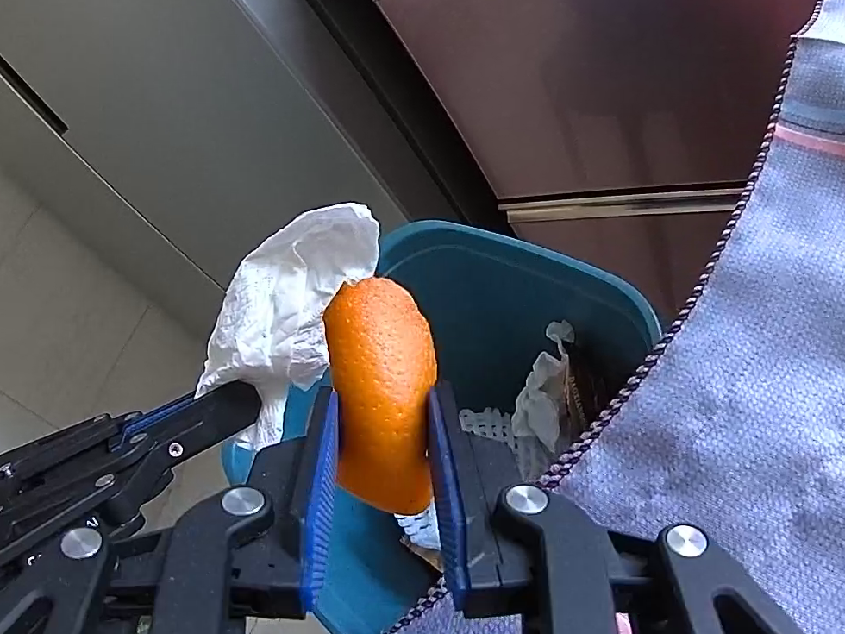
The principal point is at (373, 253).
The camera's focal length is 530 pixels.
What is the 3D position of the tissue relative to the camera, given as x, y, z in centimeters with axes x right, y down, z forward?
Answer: (-3.1, 1.5, 18.3)
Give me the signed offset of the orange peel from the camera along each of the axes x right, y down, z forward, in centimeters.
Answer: (0.1, 2.8, 12.0)
